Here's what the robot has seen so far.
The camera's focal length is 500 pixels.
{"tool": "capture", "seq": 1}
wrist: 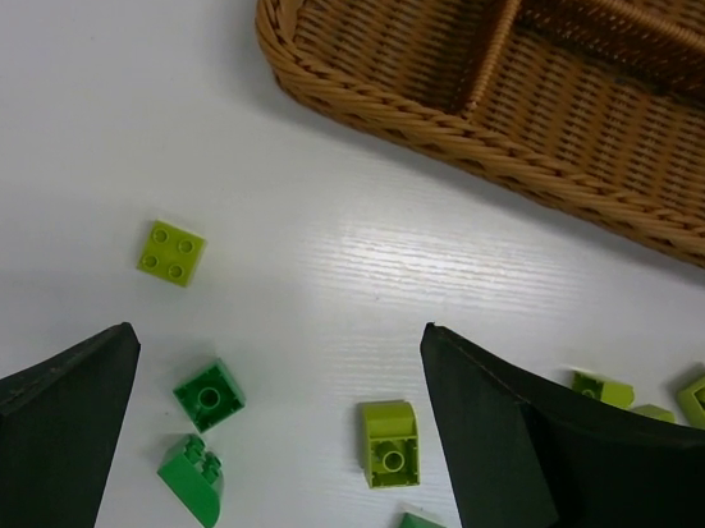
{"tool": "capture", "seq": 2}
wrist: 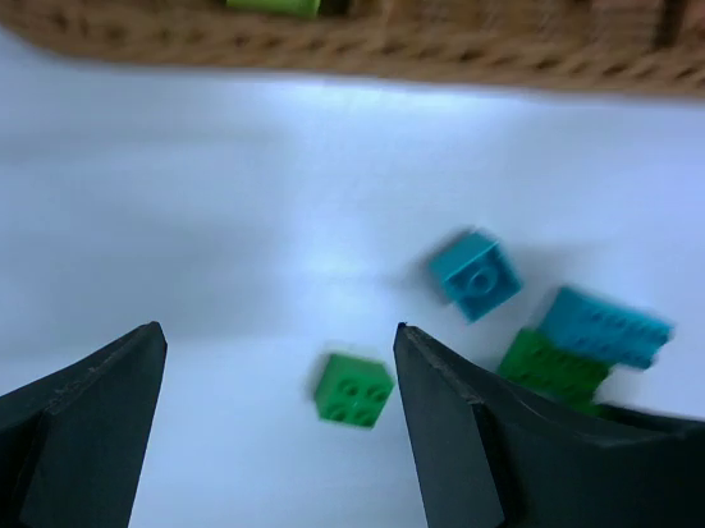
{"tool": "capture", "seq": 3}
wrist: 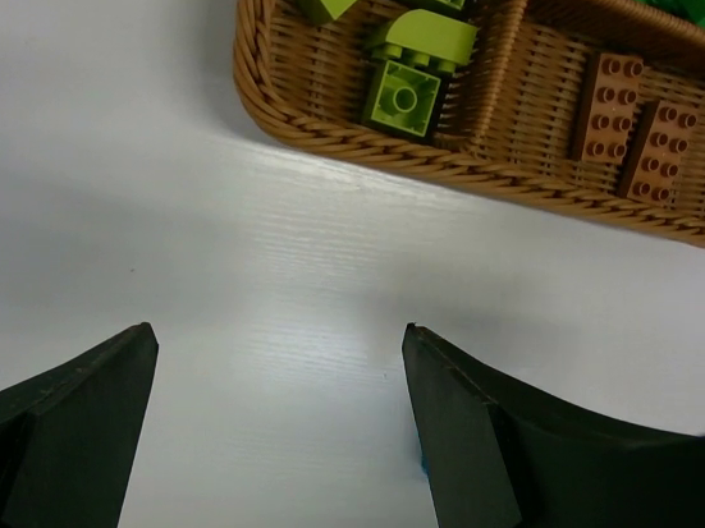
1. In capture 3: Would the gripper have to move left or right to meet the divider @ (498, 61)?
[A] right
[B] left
A
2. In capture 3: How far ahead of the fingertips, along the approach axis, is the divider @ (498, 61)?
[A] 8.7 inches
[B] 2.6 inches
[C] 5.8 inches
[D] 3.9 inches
C
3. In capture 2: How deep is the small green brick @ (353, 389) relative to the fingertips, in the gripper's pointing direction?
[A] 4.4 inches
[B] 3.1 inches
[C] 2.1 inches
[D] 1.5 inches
D
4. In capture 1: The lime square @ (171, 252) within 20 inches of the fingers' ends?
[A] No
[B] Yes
B
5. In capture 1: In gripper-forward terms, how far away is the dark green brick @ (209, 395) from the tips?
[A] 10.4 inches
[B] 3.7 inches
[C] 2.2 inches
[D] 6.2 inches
C
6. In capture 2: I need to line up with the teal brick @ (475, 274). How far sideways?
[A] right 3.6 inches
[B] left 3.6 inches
A
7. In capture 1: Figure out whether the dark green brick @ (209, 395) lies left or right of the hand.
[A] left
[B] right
A
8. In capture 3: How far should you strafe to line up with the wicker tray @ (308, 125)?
right 0.5 inches
